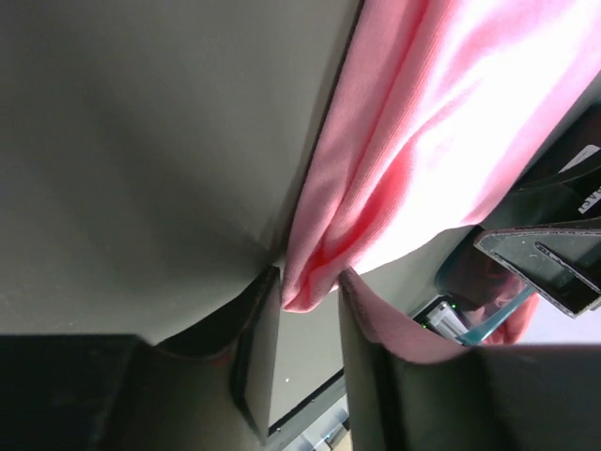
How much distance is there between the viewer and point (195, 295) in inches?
4.86

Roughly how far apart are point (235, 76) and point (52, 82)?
0.111 feet

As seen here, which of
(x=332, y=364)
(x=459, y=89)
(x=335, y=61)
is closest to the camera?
(x=335, y=61)

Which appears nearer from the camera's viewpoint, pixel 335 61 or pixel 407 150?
pixel 335 61

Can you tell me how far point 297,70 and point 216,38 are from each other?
0.076 feet

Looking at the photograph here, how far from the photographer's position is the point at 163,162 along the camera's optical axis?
8.0cm

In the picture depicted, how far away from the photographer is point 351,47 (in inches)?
3.63

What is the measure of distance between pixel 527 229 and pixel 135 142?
0.812ft

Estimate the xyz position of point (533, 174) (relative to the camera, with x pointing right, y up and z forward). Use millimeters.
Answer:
(251, 57, 400)

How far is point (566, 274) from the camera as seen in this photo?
0.248 meters

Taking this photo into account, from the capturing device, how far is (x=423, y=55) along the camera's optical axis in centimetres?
9.7

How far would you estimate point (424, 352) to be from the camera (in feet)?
0.131

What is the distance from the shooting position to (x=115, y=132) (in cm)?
6.8

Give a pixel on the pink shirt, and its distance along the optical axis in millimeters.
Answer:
(423,122), 115 millimeters

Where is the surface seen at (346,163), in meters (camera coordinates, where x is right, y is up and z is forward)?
(0.013, 0.020, 0.114)

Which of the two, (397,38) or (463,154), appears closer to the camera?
(397,38)

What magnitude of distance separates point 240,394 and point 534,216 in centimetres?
28.1

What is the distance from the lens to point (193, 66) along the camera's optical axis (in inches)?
2.76
